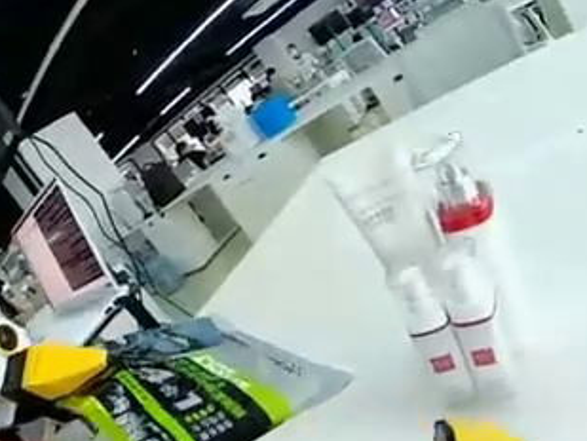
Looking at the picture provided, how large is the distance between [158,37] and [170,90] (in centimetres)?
108.5

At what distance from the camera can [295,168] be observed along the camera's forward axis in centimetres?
282.3

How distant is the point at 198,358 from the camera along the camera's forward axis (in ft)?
0.608

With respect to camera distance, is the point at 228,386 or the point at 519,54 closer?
the point at 228,386

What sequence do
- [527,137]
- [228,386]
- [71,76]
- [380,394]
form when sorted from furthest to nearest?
[71,76]
[527,137]
[380,394]
[228,386]

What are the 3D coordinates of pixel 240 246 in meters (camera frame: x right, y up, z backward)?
(-0.493, -0.238, -3.695)

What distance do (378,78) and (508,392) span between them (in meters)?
2.388

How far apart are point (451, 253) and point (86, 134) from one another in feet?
16.736

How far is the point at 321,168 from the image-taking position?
45.44 inches

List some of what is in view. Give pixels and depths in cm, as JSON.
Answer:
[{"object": "red-capped pump bottle", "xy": [464, 208], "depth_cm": 22.9}]

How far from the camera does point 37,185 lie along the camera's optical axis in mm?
726

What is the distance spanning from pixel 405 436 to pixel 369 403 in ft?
0.178

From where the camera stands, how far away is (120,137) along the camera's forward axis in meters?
5.122

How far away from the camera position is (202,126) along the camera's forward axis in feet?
17.053

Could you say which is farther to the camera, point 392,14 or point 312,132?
point 392,14

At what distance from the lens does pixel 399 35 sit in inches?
174.13

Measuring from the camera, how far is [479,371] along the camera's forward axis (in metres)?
0.225

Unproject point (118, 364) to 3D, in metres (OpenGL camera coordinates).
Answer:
(-0.081, -0.068, -0.167)
